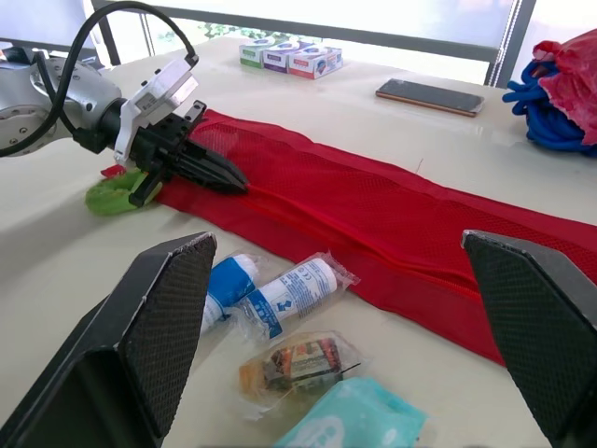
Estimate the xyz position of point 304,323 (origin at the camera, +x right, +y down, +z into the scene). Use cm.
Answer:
(0.3, 6.9, 25.6)

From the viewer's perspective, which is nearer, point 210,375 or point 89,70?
point 210,375

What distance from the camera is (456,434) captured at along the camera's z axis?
7.67 inches

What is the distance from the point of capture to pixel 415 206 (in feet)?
1.10

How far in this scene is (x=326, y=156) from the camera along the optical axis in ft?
1.32

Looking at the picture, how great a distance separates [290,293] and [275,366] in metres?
0.06

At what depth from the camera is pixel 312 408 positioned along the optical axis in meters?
0.20

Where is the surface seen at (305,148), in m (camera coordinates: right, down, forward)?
(0.006, -0.087, 0.414)

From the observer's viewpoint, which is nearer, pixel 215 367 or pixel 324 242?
pixel 215 367

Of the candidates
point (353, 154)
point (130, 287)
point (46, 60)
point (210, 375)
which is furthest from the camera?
point (353, 154)

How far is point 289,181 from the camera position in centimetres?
36.8

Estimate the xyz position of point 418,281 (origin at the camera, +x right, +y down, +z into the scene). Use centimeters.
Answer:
(8.8, 4.2, 27.1)

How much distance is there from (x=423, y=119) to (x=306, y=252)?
0.31 metres

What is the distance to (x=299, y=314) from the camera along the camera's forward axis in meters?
0.26

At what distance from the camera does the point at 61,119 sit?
300 millimetres

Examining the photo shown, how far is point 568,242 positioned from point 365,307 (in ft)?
0.60

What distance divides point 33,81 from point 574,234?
0.46m

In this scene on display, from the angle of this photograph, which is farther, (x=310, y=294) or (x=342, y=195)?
(x=342, y=195)

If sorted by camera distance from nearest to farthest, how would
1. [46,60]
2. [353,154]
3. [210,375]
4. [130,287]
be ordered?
[130,287]
[210,375]
[46,60]
[353,154]

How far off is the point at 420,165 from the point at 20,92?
1.218 ft

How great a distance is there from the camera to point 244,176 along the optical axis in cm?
36.2

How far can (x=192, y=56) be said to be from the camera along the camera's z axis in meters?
0.30

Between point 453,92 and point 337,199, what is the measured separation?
0.35 m
